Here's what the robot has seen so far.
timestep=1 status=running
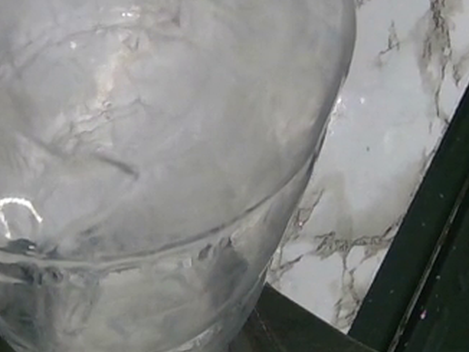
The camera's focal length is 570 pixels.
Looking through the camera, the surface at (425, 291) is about 37cm away.
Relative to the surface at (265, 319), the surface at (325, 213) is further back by 27cm.
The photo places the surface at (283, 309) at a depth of 10cm.
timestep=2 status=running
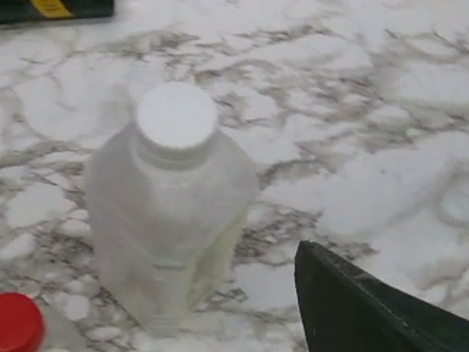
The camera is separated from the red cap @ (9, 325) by 25cm.
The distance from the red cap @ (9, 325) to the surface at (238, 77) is 38cm.
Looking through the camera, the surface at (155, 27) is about 59cm away.
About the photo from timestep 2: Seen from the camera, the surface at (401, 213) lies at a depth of 52cm.
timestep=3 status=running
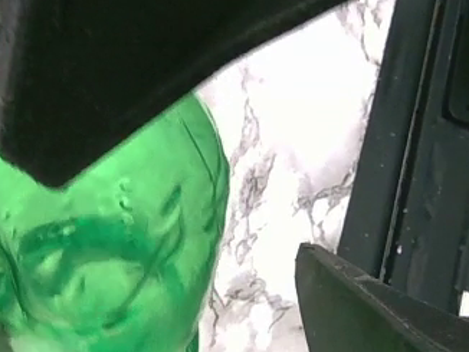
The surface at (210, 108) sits 37cm from the camera.
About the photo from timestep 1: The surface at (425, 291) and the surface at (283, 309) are 30cm apart.
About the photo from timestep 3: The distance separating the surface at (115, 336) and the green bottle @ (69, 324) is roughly 1cm.
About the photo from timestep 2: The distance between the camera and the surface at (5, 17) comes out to 54cm.
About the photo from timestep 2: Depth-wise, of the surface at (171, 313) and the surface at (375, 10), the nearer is the surface at (171, 313).
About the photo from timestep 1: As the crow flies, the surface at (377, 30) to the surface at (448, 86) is 6cm.
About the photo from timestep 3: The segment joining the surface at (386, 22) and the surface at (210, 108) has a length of 14cm.
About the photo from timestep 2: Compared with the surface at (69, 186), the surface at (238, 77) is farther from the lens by 9cm.
